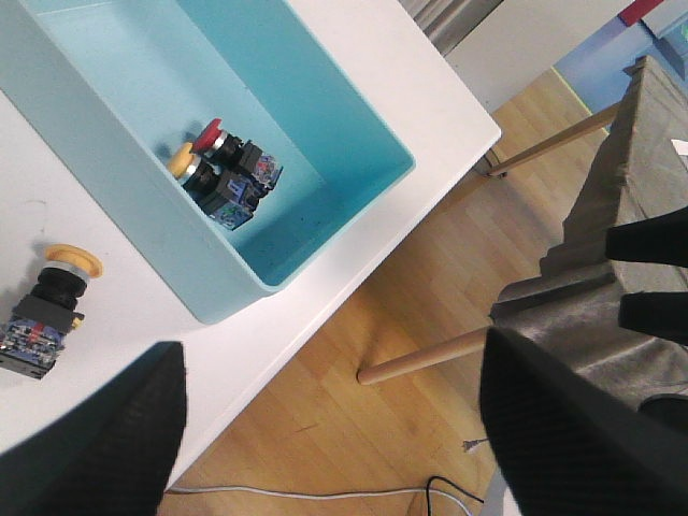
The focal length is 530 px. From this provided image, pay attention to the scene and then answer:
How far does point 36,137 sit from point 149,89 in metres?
0.109

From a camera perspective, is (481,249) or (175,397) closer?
(175,397)

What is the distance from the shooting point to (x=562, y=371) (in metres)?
0.093

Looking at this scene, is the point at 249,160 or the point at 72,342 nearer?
the point at 72,342

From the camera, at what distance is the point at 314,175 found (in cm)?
55.7

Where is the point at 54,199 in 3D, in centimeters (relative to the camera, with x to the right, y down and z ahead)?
(-20.8, -2.5, 38.1)

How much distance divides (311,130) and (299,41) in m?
0.087

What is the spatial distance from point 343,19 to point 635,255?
0.528 metres

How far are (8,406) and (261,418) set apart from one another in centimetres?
102.3

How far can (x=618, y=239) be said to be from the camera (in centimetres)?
33.3

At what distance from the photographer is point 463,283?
1.991 metres

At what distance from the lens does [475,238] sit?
217.2 centimetres

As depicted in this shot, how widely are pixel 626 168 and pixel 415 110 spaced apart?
53.5 cm

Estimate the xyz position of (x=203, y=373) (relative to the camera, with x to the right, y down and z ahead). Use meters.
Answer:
(-0.104, 0.103, 0.391)

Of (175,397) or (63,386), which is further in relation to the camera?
(63,386)

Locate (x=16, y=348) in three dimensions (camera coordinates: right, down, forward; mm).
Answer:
(-186, 65, 301)

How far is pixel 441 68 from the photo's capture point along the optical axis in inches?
33.06

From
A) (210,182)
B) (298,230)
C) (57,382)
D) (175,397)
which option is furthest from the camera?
(298,230)

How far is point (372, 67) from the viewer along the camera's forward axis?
71.3 centimetres

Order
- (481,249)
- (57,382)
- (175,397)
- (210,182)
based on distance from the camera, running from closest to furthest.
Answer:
(175,397) → (57,382) → (210,182) → (481,249)

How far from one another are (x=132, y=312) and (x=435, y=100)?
1.830 ft

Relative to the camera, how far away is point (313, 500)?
1.268m

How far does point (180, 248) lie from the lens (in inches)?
14.27
